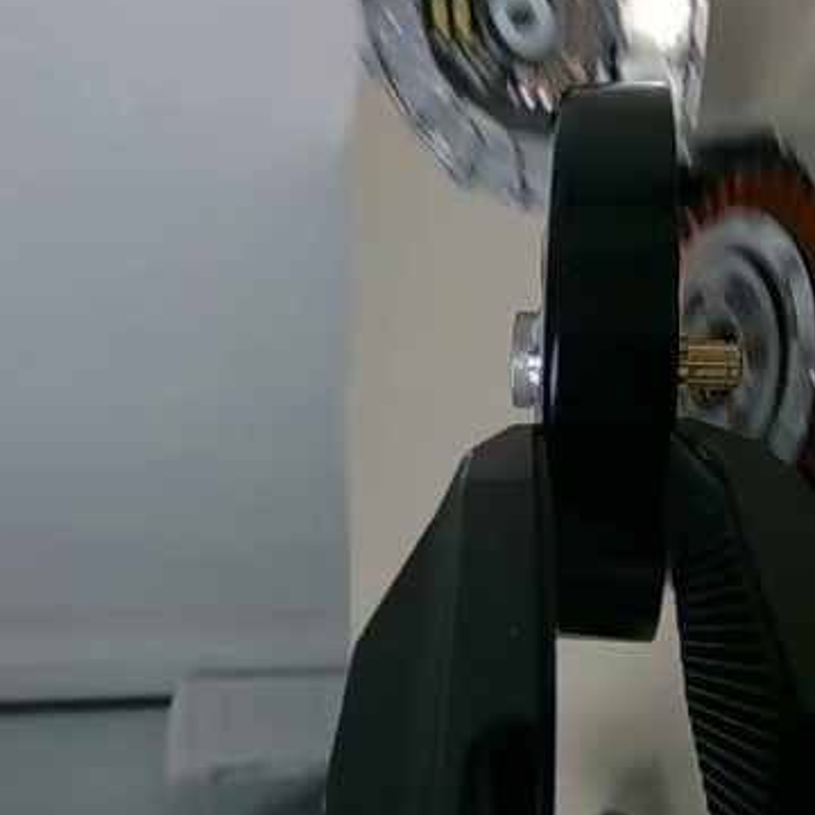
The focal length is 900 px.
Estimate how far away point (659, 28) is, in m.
0.18
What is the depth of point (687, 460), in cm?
8.4
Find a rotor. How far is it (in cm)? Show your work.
Location: (612, 329)
Opposite edges: (543, 360), (677, 362)
Size in pixels = √((677 - 543)² + (362 - 360)²) = 134 px
Real size ≈ 1.3 cm
Distance = focal length · real size / size in pixels = 900 · 1.3 / 134 = 8.7 cm
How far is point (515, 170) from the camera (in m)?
0.20
